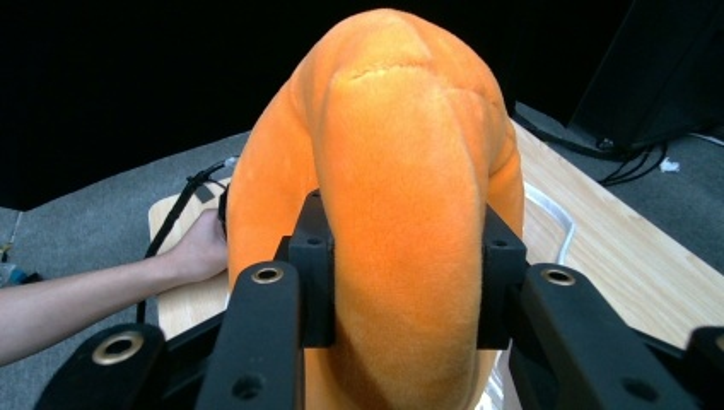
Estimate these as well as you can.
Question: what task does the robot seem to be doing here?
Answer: Grasping a soft orange object

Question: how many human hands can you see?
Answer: There is one human hand in view.

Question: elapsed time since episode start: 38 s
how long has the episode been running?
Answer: 38 seconds

Question: How far apart, point to point, are pixel x=248, y=64 and the plush seen at x=402, y=171, in cm? Roughly is fine.
Answer: 96 cm.

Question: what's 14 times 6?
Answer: 14 times 6 is 84.

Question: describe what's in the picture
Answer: A black two-jaw gripper holds a big orange plush item above a light wooden surface, with a person's arm reaching in from the left.

